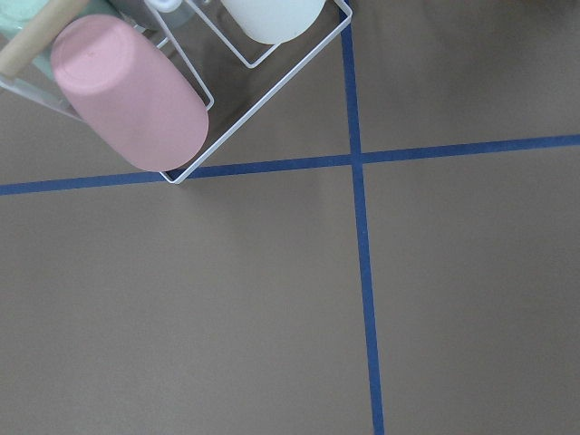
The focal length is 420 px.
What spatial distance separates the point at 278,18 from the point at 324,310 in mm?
246

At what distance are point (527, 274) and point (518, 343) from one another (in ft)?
0.209

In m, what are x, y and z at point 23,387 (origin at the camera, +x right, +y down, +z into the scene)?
(-0.256, 0.161, 0.402)

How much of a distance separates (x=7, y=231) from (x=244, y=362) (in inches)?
10.20

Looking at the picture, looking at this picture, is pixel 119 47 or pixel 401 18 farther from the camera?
pixel 401 18

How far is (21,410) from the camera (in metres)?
0.401

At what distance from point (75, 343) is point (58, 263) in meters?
0.078

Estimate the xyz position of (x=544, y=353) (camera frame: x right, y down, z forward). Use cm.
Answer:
(22.9, 12.1, 37.9)

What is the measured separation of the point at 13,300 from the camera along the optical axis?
0.403m

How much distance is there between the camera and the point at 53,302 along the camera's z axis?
15.79 inches

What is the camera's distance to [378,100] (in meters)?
0.388

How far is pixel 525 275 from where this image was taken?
0.381 meters

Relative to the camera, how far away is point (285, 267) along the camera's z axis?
39.1cm

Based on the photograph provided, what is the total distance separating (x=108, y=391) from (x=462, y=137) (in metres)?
0.406

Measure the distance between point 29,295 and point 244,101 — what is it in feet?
0.908

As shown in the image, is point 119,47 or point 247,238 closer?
point 119,47

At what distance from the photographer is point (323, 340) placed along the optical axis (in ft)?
1.276

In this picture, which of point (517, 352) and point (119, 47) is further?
point (517, 352)

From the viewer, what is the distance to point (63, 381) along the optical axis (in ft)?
1.311

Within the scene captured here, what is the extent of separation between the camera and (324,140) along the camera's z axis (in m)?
0.391

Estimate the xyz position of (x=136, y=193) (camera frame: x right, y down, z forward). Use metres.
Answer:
(-0.145, -0.025, 0.398)
